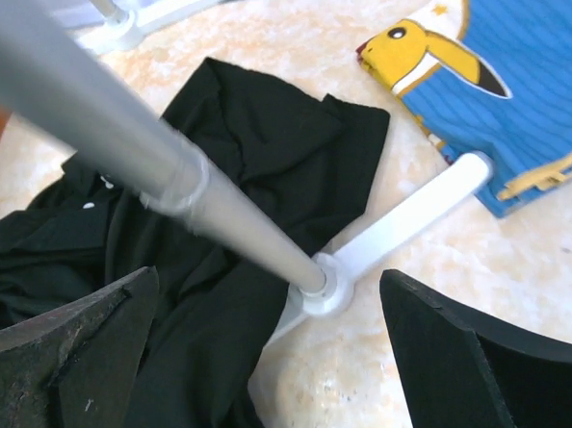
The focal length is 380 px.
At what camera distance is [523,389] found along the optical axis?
0.216 ft

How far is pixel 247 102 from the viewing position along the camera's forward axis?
0.447 meters

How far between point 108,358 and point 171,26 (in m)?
0.565

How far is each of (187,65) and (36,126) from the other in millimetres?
465

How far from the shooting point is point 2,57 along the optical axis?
0.078 metres

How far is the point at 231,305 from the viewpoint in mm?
298

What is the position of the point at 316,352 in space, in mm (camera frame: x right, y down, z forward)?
(27, 126, 339)

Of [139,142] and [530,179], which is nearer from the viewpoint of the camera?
[139,142]

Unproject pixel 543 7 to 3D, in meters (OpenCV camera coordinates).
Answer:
(0.243, -0.195, 0.362)

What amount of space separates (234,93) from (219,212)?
33.9 cm

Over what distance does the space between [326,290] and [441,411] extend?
22.4cm

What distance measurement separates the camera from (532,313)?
303mm

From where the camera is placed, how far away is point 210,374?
0.906 feet

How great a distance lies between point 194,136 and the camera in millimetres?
447

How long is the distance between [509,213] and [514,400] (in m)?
0.309

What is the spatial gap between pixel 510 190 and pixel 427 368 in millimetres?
263

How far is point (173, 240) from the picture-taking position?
38.0cm

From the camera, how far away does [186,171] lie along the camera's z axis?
130mm

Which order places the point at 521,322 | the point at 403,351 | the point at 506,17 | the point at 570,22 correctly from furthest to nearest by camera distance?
the point at 506,17 → the point at 570,22 → the point at 521,322 → the point at 403,351

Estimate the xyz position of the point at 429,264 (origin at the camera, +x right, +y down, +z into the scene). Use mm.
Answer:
(128, 46, 338)

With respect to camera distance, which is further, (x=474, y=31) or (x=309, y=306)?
(x=474, y=31)

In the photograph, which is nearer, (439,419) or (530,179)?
(439,419)

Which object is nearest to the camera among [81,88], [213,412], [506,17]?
[81,88]
